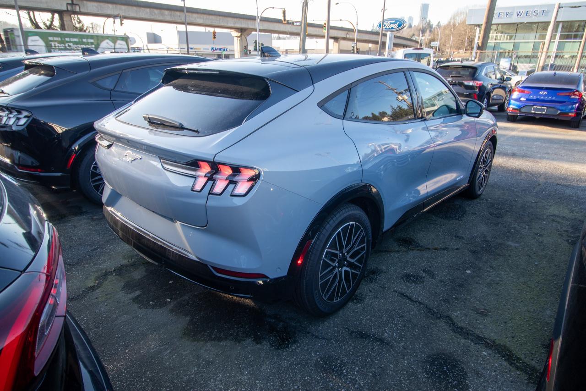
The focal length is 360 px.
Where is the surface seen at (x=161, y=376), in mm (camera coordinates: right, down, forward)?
(-736, 1014, 2037)

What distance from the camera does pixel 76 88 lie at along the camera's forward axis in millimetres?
4023

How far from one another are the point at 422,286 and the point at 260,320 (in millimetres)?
1332

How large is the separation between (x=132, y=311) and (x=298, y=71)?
201 cm

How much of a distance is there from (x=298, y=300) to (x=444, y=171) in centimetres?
214

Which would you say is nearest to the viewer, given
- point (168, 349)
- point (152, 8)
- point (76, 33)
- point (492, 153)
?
point (168, 349)

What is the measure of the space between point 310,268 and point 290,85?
113cm

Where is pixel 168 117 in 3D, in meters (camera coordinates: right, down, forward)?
(-0.77, -0.48, 2.25)

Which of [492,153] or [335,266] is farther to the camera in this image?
[492,153]

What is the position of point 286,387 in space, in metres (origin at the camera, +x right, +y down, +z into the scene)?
(-0.03, 1.04, 1.98)

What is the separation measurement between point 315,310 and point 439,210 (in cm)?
270

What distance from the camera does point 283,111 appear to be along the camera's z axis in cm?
212

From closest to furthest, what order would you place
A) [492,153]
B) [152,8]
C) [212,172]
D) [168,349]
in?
[212,172] < [168,349] < [492,153] < [152,8]

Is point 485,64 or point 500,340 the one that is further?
point 485,64

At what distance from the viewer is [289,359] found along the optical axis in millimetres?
2168

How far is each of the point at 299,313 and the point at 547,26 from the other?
48913mm

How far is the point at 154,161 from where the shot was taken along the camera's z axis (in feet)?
6.77

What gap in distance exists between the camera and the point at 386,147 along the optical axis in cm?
264

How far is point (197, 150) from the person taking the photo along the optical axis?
1867 mm

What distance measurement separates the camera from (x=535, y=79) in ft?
34.1

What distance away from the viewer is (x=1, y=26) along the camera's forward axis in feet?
153

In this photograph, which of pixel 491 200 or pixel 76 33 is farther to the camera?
pixel 76 33

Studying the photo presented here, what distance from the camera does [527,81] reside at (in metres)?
10.4
